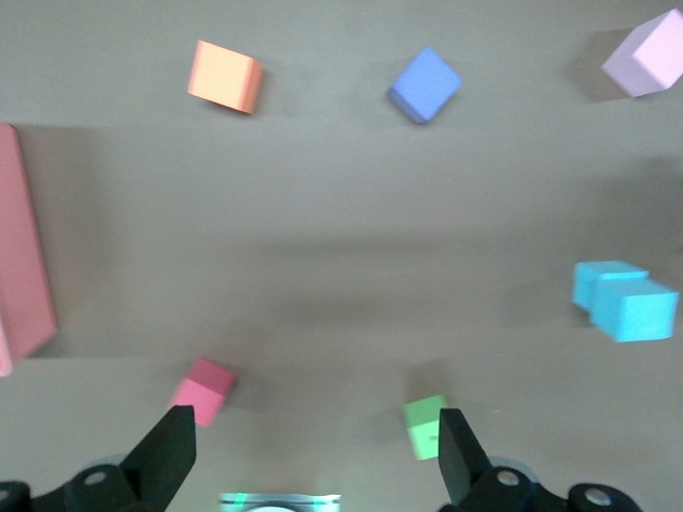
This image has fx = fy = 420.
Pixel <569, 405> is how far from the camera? 65.1 cm.
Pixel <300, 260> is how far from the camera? 58.9 cm.
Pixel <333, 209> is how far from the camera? 57.1 cm.
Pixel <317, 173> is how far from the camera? 55.8 cm.
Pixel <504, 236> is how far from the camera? 58.1 cm.
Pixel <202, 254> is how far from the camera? 58.6 cm.
